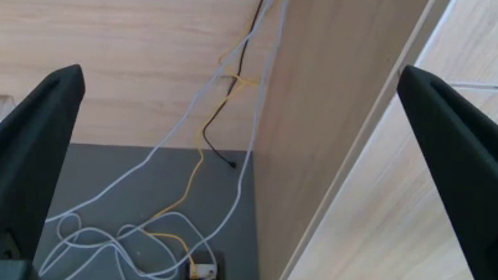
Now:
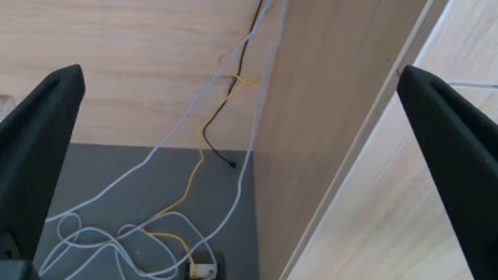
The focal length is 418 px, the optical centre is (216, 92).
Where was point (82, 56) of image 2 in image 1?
[82, 56]
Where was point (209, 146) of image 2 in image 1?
[209, 146]
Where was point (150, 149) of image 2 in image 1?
[150, 149]
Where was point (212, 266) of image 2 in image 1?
[213, 267]
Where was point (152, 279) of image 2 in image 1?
[152, 279]
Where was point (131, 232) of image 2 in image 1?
[130, 232]
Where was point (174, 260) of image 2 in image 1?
[174, 261]
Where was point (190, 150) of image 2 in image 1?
[190, 150]
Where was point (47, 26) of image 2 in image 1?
[47, 26]
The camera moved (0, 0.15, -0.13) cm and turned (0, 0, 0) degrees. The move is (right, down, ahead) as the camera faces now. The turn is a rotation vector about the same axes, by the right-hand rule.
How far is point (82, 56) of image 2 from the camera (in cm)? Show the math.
Match in image 1: (82, 56)
Lens distortion: small
Without the rotation = (82, 56) rotated by (0, 0, 0) degrees = (82, 56)
Shift in x = 82 - 82 = 0 px, too small to triangulate
Depth ≈ 106.2 cm
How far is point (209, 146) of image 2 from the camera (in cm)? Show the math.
Match in image 1: (209, 146)
Lens distortion: small
Without the rotation = (209, 146) rotated by (0, 0, 0) degrees = (209, 146)
Shift in x = 209 - 209 = 0 px, too small to triangulate
Depth ≈ 131.3 cm
